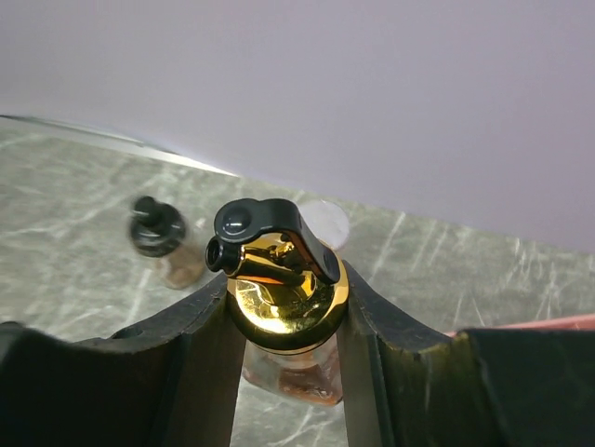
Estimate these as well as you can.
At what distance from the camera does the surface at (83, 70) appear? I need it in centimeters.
47.3 centimeters
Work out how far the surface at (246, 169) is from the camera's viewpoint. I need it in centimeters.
55.0 centimeters
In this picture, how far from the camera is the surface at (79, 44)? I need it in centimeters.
43.5 centimeters
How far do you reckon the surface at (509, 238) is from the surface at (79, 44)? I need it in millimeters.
613 millimeters
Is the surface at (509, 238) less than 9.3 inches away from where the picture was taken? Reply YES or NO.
NO
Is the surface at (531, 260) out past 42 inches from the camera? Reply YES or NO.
NO
